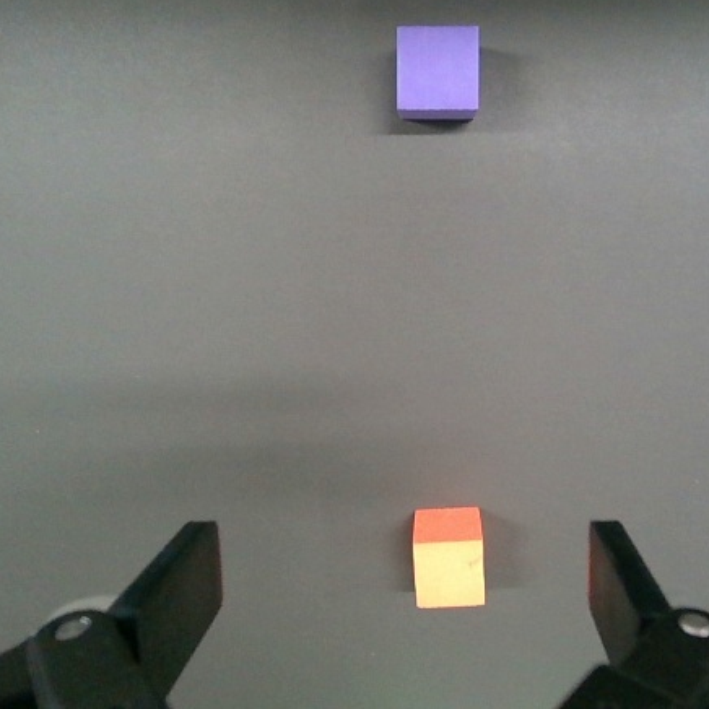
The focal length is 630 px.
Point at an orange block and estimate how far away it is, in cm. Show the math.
Position in the image: (449, 558)
Edges: (446, 507), (450, 606)
Span in the image = sqrt((450 - 446)**2 + (606 - 507)**2) = 99 px
Physical span ~ 8.5 cm
Depth = focal length * physical span / span in the image = 630 * 8.5 / 99 = 54.1 cm
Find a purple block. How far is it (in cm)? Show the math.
Position in the image: (439, 69)
Edges: (395, 73), (480, 73)
Span in the image = 480 - 395 = 85 px
Physical span ~ 6.4 cm
Depth = focal length * physical span / span in the image = 630 * 6.4 / 85 = 47.4 cm
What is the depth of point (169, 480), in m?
0.595
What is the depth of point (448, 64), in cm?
47.1
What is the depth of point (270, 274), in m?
0.557
